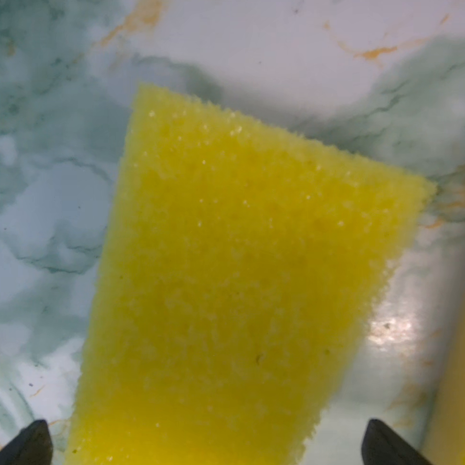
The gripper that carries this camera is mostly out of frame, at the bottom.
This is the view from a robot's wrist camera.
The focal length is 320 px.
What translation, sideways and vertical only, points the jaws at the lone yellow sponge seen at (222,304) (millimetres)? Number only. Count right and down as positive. 6, -39
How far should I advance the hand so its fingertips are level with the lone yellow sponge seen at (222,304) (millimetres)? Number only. 8
